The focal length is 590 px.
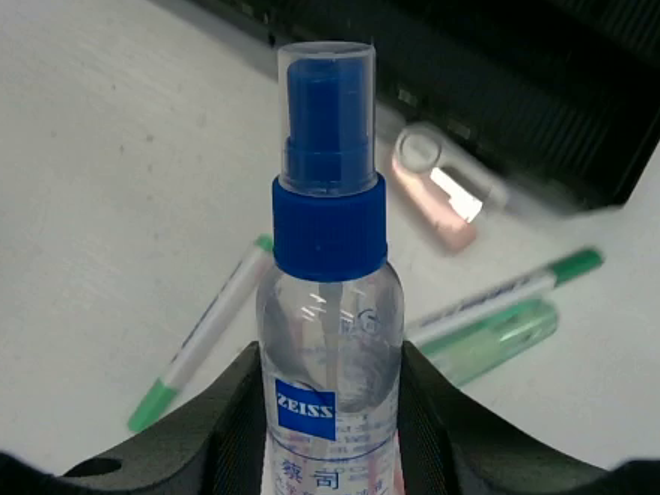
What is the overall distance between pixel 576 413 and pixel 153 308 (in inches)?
9.33

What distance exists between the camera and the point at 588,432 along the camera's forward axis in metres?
0.32

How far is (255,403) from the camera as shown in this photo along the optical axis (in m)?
0.11

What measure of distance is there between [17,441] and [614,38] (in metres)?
0.36

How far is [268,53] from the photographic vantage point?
1.053 ft

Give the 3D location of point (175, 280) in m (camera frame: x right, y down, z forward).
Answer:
(-0.082, 0.018, 0.313)

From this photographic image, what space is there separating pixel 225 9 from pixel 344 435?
0.24m

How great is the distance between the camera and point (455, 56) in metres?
0.32

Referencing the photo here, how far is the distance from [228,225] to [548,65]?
19.3cm

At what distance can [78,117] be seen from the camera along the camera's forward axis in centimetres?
31.5

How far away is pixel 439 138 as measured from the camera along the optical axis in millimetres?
295

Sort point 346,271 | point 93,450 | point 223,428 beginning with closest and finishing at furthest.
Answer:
point 223,428 < point 346,271 < point 93,450

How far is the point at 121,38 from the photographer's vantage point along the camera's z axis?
31.8 centimetres

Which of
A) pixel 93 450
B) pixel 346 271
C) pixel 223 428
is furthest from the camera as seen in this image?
pixel 93 450

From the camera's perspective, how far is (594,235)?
0.32 metres

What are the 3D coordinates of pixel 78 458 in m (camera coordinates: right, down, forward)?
(-0.133, 0.111, 0.306)

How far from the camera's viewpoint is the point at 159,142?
31.6cm

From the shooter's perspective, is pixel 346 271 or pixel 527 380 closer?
pixel 346 271

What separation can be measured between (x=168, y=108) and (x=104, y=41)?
5.0 centimetres

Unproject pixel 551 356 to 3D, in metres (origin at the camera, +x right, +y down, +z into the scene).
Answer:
(0.122, 0.060, 0.319)

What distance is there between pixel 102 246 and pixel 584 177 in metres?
0.26

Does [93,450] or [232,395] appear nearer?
[232,395]

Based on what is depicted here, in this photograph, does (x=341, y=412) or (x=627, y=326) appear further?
(x=627, y=326)
